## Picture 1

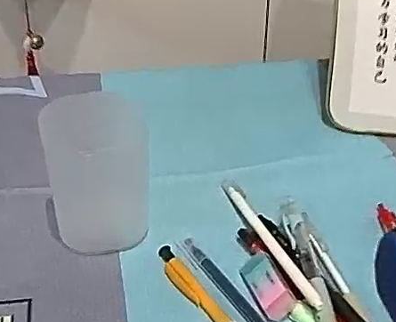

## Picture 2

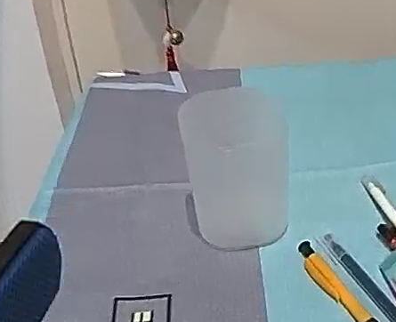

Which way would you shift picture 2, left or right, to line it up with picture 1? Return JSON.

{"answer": "left"}

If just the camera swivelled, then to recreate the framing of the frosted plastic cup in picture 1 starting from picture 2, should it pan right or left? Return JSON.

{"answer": "right"}

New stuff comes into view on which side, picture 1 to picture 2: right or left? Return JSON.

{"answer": "left"}

